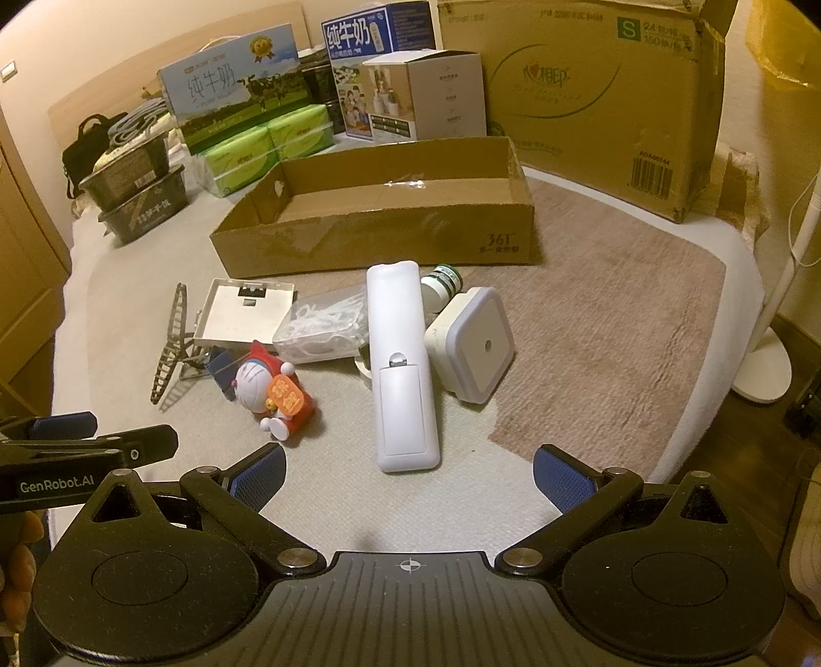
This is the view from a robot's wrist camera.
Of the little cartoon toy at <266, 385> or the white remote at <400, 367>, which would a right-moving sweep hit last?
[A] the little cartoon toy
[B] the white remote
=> B
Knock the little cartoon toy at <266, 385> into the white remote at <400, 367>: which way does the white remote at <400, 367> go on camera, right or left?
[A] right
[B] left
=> A
